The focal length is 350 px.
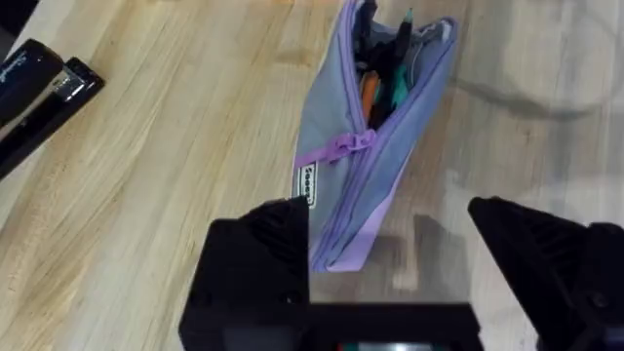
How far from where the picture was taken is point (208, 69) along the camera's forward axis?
36.0cm

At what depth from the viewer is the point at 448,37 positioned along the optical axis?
0.885 ft

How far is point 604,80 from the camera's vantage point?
13.75 inches

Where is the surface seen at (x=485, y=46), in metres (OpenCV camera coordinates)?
(0.179, -0.135, 0.361)

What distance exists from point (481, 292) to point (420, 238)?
6.5 centimetres

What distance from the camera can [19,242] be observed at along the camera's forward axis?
31.7 cm

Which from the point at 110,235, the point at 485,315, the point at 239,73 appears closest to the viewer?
the point at 485,315

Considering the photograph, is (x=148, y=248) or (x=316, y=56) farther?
(x=316, y=56)

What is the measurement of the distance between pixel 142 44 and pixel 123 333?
0.918 feet

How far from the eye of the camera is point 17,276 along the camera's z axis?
30.9 cm

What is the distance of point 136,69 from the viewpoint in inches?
14.24

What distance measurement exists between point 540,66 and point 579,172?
0.111 meters

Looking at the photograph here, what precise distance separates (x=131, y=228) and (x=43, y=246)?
0.078 metres

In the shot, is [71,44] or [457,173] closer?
[457,173]

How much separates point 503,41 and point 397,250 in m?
0.242

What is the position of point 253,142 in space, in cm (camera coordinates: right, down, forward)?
(-5.4, -3.5, 33.8)

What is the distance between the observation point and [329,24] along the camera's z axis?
371 mm

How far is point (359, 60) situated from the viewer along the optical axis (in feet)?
1.042

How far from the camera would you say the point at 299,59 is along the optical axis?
0.361 meters

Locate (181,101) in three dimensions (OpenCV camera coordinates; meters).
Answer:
(-0.126, -0.076, 0.351)

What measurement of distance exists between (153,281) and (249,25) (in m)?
0.267

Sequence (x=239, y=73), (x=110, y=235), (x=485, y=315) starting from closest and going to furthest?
(x=485, y=315) → (x=110, y=235) → (x=239, y=73)

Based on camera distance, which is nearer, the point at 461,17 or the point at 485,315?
the point at 485,315
